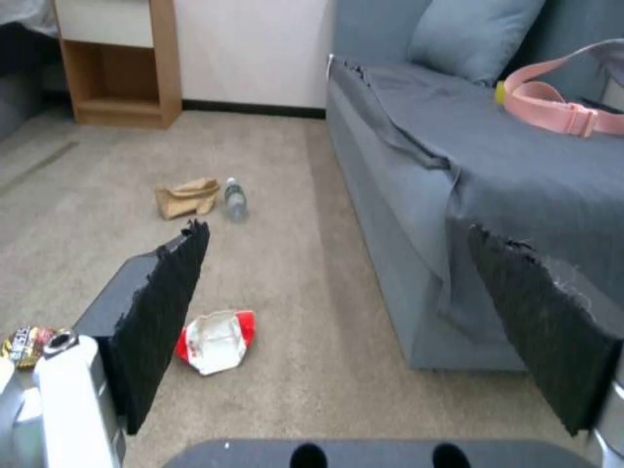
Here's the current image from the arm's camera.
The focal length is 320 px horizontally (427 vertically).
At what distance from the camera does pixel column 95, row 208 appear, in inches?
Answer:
36.9 in
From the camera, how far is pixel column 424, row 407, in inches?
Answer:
21.4 in
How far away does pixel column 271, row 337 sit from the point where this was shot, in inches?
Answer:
24.9 in
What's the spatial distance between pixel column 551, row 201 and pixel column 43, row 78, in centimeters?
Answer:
204.6 cm
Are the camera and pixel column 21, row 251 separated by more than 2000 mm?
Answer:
No
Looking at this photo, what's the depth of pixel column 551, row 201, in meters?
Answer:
0.409 m
